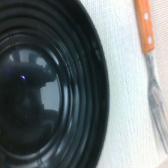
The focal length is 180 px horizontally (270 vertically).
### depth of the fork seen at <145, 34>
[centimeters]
23.9cm

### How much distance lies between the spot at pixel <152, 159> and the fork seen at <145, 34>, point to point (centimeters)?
11.1cm

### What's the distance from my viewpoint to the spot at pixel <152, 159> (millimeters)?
248mm

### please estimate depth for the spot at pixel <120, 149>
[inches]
9.0in

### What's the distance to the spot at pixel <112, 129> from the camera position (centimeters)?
22.3cm

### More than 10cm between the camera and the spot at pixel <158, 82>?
yep

